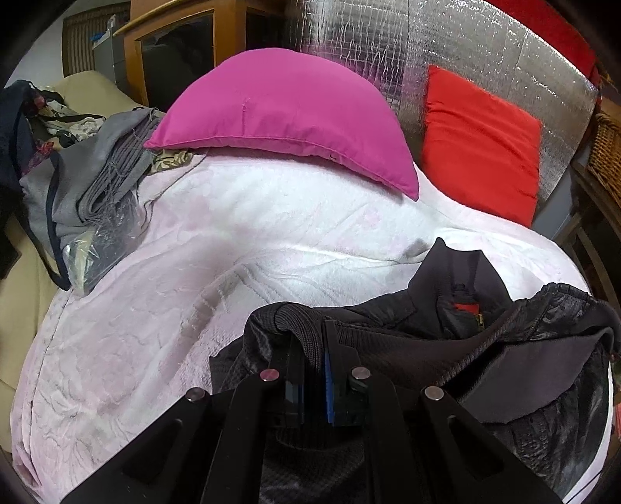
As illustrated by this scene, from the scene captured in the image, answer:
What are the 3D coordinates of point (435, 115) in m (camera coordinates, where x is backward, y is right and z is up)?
(-0.434, 0.301, 0.363)

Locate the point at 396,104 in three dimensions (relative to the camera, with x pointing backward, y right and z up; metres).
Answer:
(-0.534, 0.244, 0.460)

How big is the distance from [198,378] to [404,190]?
31.3 cm

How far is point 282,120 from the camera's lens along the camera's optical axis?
0.243m

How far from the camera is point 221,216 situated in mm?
325

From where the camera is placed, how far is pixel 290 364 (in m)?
0.084

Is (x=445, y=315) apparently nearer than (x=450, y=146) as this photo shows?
Yes

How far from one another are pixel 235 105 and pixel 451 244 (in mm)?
367

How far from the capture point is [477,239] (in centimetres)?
34.0

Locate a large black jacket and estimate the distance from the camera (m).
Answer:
(446,333), 0.222 m

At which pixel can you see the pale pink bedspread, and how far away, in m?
(233, 240), 0.326 m

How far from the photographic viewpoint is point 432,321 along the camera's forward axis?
0.747 ft

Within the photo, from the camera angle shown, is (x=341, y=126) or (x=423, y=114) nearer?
(x=341, y=126)

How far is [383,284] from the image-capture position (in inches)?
11.38

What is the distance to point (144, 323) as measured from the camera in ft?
0.732

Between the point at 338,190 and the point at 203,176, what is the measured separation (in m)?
0.196

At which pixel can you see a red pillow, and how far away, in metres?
[481, 144], 0.405 metres

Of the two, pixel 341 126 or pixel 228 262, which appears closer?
pixel 341 126

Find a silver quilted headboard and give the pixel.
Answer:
[388,50]

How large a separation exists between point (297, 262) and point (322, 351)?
21.5 centimetres

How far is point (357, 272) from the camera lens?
0.302m

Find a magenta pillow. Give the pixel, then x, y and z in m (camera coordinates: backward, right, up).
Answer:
(287,109), at (-0.241, -0.027, 0.188)
